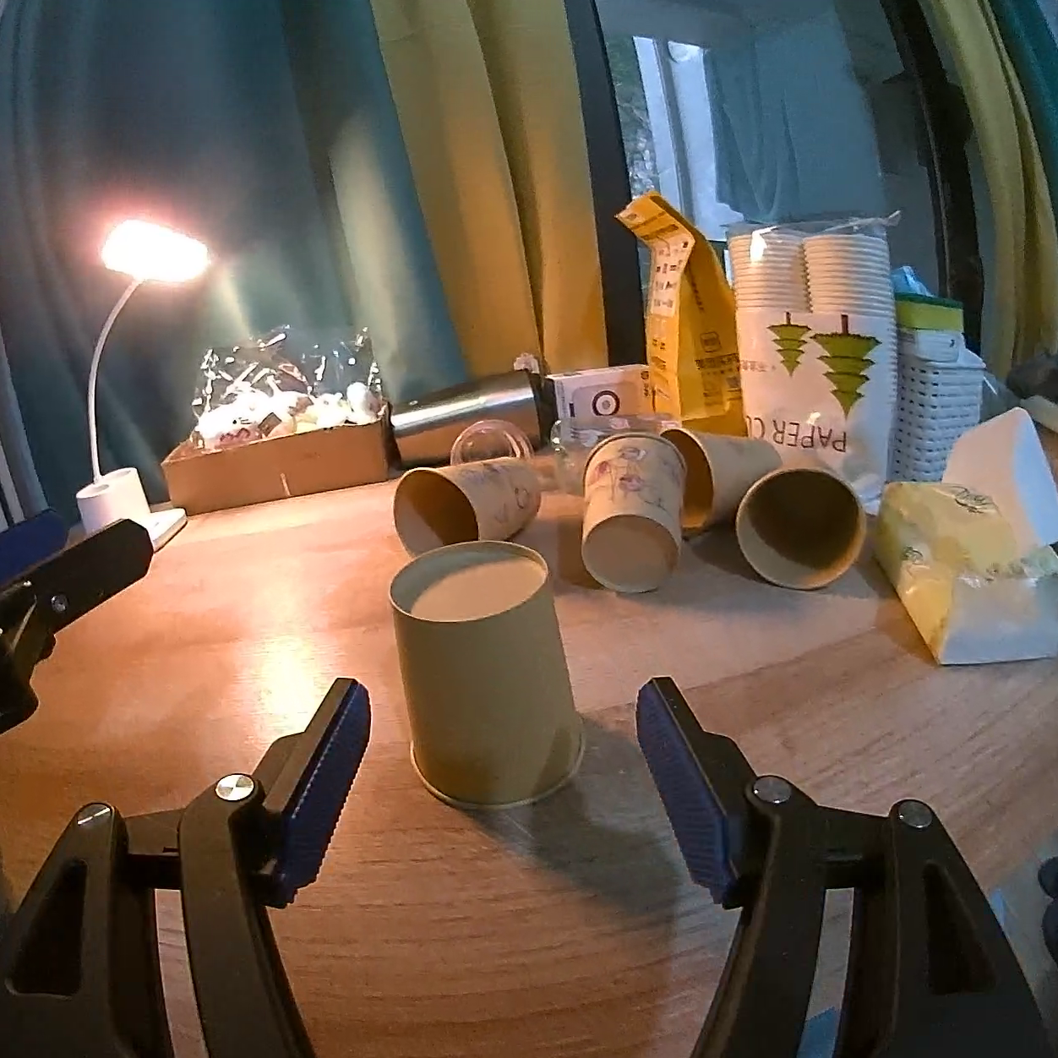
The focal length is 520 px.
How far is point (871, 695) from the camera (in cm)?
18.4
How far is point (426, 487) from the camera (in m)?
0.34
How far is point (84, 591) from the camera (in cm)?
10.8
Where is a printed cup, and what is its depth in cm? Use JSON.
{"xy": [635, 473], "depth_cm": 29.1}
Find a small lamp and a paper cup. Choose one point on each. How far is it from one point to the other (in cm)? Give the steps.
Small lamp: at (151, 252), depth ≈ 34.2 cm
Paper cup: at (493, 721), depth ≈ 15.8 cm
Gap across the image ≈ 46.2 cm
Depth gap = 34.2 − 15.8 = 18.4 cm
Straight-line distance = √(gap across the image² + depth gap²) = √(46.2² + 18.4²) = 49.7 cm
